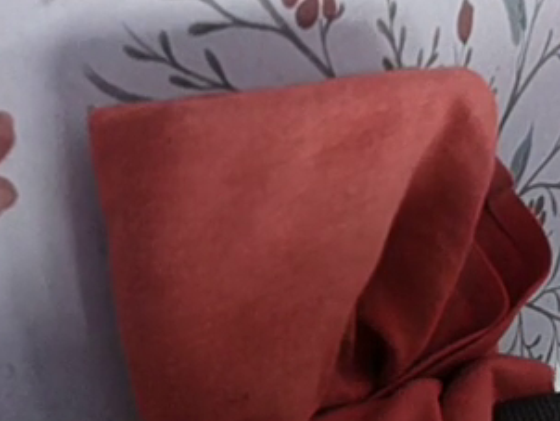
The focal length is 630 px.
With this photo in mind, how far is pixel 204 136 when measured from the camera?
0.068m

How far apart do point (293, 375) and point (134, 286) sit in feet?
0.089

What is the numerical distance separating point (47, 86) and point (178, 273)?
1.04 inches

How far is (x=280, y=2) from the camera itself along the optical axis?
0.090 m

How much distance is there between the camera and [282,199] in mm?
78

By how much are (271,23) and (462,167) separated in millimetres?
39

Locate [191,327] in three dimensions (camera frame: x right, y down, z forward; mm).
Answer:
(-11, 14, 74)

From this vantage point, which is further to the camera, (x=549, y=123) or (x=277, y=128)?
(x=549, y=123)

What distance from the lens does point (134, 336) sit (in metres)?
0.073

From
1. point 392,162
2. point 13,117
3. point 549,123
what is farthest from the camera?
point 549,123

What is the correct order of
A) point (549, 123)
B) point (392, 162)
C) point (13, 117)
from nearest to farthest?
point (13, 117)
point (392, 162)
point (549, 123)

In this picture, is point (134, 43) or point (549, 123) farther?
point (549, 123)

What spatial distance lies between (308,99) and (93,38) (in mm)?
27

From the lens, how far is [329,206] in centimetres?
8.3

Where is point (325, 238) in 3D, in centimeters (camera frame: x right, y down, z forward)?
(0.6, 0.4, 8.4)

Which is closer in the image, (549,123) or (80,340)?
(80,340)

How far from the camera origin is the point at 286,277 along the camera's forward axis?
81mm

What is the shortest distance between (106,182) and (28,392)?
0.091 ft

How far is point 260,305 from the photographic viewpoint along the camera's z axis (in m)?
0.080

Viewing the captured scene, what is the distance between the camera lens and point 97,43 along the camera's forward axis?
0.072 meters

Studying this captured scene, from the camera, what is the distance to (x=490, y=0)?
131 millimetres

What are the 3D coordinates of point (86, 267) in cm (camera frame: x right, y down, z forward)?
(-2.4, 0.7, 7.5)

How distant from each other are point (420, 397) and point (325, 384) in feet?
0.073
